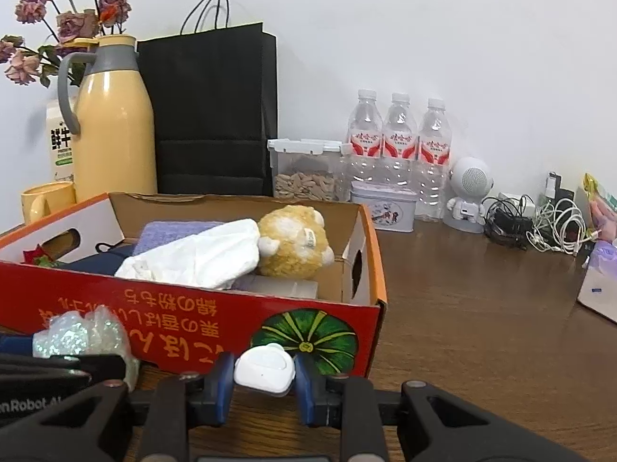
> If you faced the camera, which of your ears, left or right, would be nearer to the red cardboard box seen at (x=188, y=314)?
right
> If this photo were placed immediately to the right of another photo, would the red cardboard box seen at (x=188, y=314) be closer to the join than to this photo's outer edge?
yes
